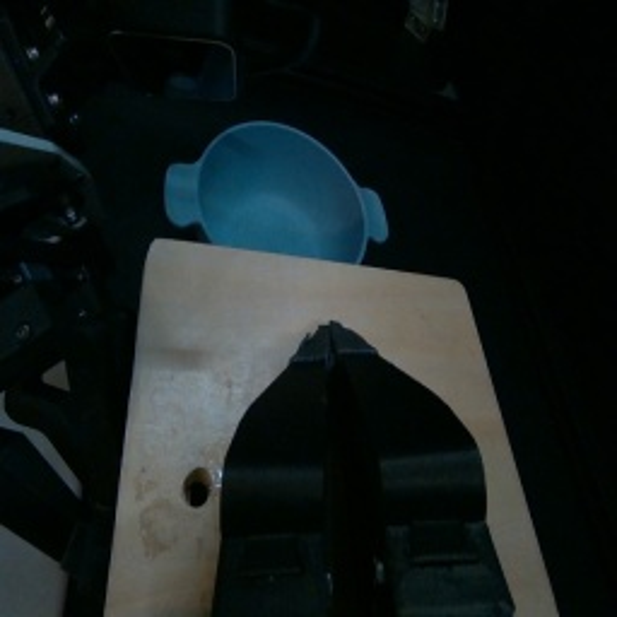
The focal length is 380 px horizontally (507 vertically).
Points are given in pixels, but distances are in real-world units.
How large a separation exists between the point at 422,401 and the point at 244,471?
4.3 cm

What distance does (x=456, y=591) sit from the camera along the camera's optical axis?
6.5 centimetres

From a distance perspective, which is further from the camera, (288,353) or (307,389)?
(288,353)

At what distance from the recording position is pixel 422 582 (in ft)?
0.22

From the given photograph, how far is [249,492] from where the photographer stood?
2.81 inches

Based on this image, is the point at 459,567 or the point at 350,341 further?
the point at 350,341

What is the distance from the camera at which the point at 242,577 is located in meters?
0.07

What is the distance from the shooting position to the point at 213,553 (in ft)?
0.36

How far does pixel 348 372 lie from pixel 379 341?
0.05m

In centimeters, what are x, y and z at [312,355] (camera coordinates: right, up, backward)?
(0.2, -1.1, -11.5)

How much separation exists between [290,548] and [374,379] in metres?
0.04

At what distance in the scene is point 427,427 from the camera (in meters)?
0.08

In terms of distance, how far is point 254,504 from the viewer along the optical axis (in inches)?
2.81

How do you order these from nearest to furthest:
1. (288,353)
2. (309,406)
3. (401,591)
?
(401,591), (309,406), (288,353)

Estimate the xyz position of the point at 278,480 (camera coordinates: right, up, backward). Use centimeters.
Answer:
(-0.5, -2.5, -7.2)

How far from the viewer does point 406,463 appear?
7.3 centimetres

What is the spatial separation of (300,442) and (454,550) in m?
0.03
